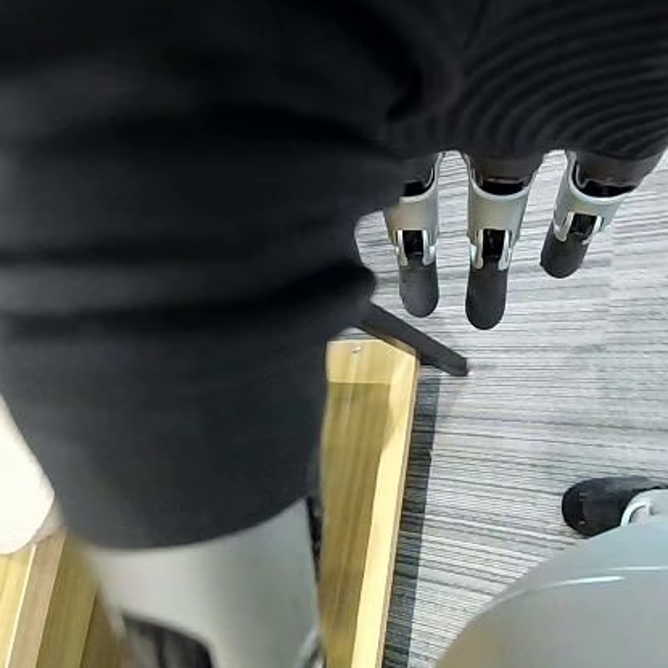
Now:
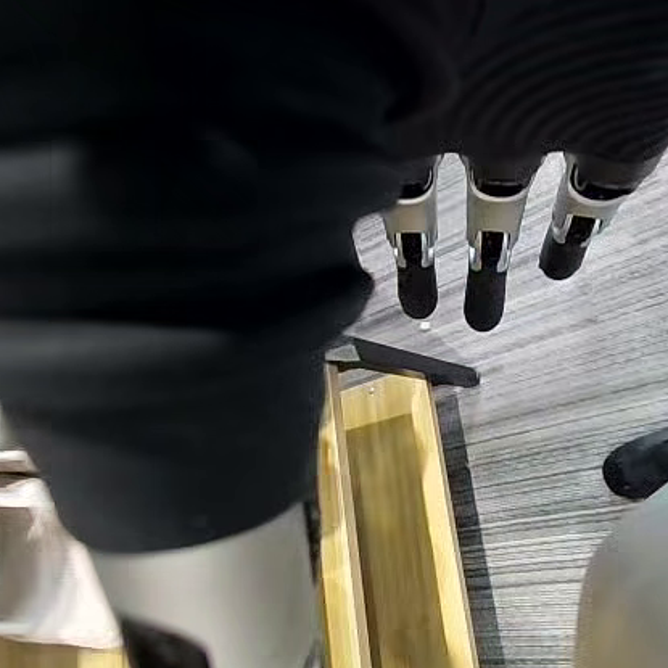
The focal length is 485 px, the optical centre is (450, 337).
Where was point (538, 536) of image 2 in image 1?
[478, 543]
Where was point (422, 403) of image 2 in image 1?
[404, 378]
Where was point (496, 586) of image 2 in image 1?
[423, 579]
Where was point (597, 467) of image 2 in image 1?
[558, 494]
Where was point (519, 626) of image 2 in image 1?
[433, 624]
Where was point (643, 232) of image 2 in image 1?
out of view
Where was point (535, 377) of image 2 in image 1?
[524, 386]
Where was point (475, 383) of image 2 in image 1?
[463, 374]
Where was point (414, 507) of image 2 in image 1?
[366, 479]
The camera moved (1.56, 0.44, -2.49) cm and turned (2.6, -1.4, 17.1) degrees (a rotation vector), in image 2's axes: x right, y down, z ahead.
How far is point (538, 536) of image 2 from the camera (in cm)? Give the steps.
Match in image 1: (478, 543)
Lens distortion: small
With the camera's turn undone = (478, 543) rotated by (-2.6, 1.4, -17.1) degrees = (555, 550)
Parallax in x = 555 − 538 = 17 px
Pixels from centre = 555 − 450 = 105 px
Depth = (focal length × move right − pixels from centre × move ahead) / parallax = (485 × 1.56 − 105 × (-2.49)) / 17 = (756.6 − (-261.45)) / 17 = 1018.05 / 17 = 59.9 cm
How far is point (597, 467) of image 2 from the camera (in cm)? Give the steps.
Match in image 1: (558, 494)
Lens distortion: small
With the camera's turn undone = (558, 494) rotated by (-2.6, 1.4, -17.1) degrees = (618, 478)
Parallax in x = 618 − 597 = 21 px
Pixels from centre = 618 − 450 = 168 px
Depth = (focal length × move right − pixels from centre × move ahead) / parallax = (485 × 1.56 − 168 × (-2.49)) / 21 = (756.6 − (-418.32)) / 21 = 1174.92 / 21 = 55.9 cm
